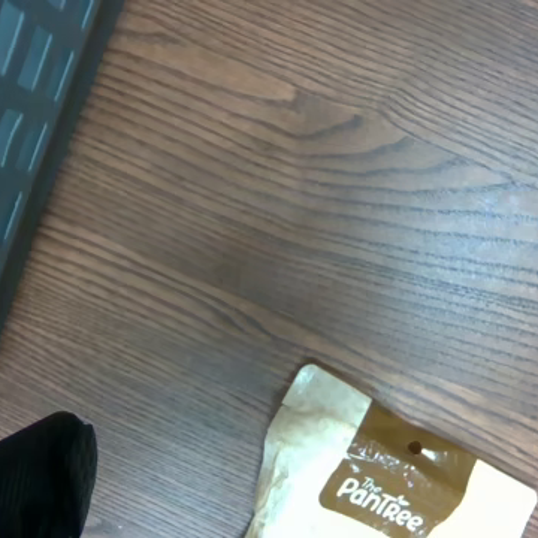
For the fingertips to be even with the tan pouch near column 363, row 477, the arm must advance 0.121 meters.
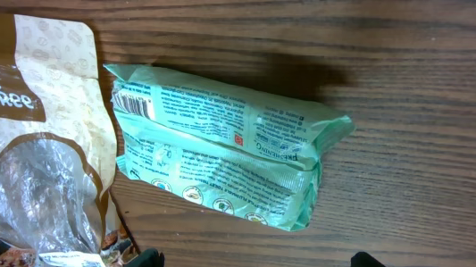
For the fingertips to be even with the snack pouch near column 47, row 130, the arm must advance 0.104 meters.
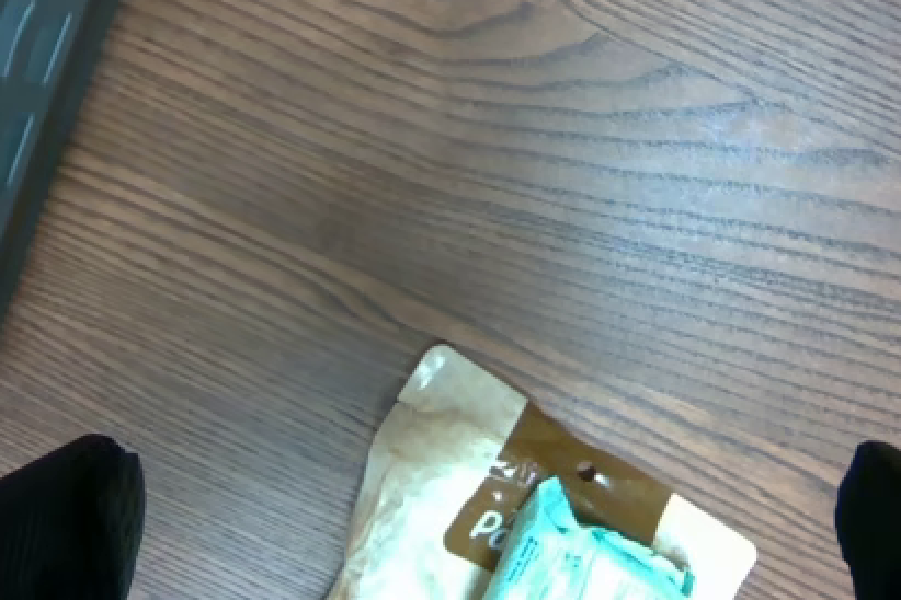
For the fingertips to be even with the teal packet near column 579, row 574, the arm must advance 0.099 meters.
